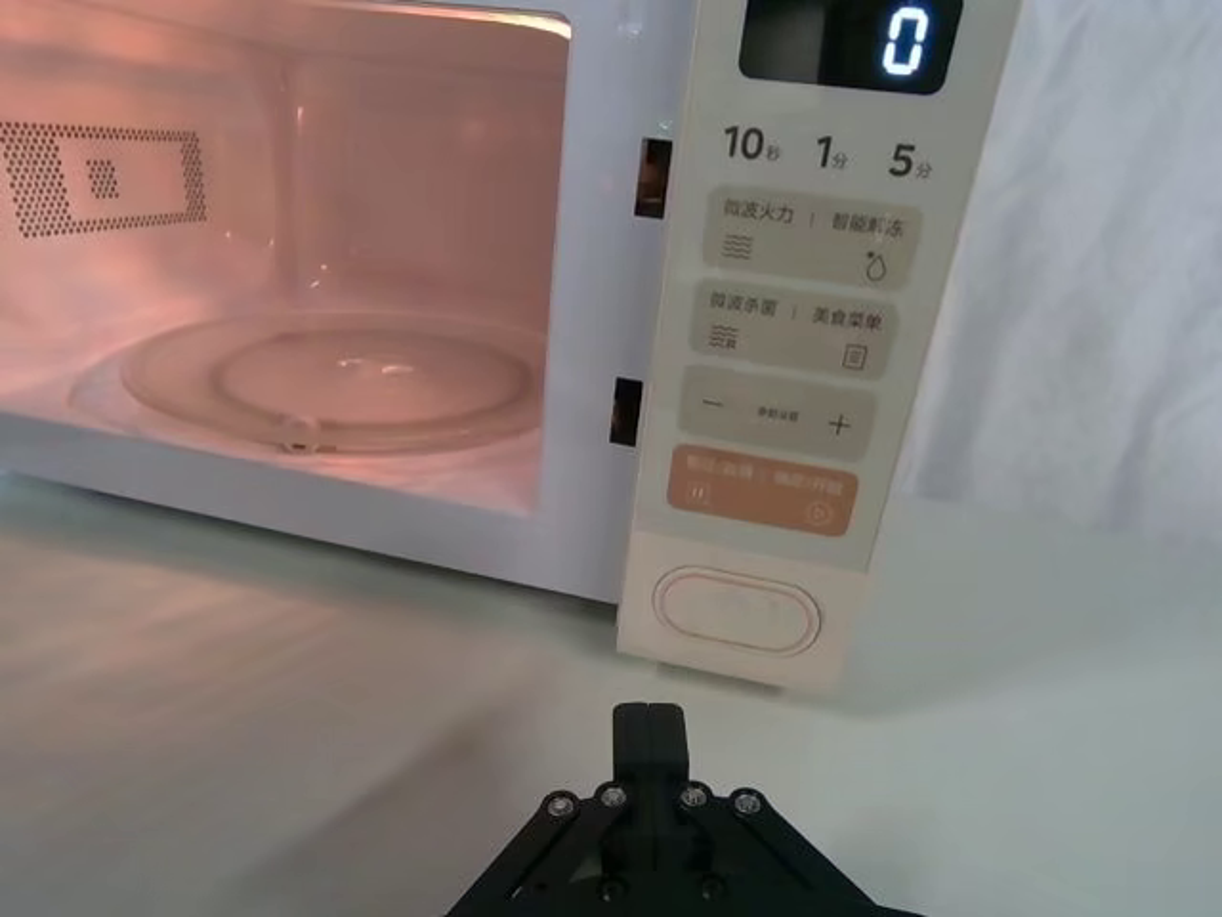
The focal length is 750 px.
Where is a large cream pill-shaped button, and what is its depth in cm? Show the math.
Pixel: (757, 616)
Edge pixels: (656, 593), (818, 629)
Size in pixels = √((818 - 656)² + (629 - 593)²) = 166 px
Real size ≈ 5.7 cm
Distance = focal length × real size / size in pixels = 750 × 5.7 / 166 = 25.8 cm
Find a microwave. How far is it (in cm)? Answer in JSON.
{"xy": [316, 209], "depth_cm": 55.7}
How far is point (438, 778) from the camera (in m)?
0.233
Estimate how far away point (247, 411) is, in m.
0.359
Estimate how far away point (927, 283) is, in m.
0.210
